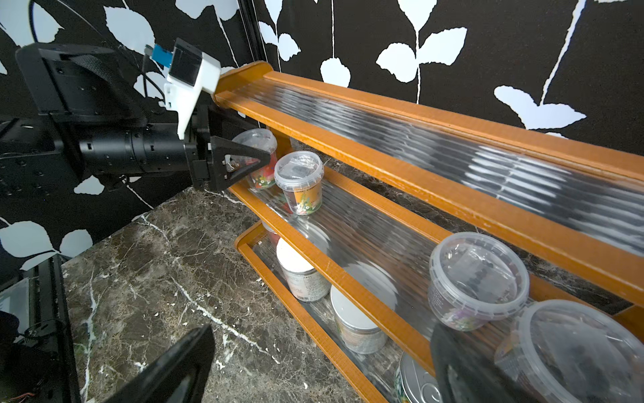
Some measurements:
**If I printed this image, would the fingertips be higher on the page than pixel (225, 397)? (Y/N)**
Y.

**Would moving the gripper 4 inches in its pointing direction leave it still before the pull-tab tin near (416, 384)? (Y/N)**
N

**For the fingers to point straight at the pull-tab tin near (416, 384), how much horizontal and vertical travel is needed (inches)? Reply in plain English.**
Needs 4.3 inches right and 7.5 inches down to point at the pull-tab tin near (416, 384).

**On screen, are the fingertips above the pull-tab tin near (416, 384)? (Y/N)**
Y.

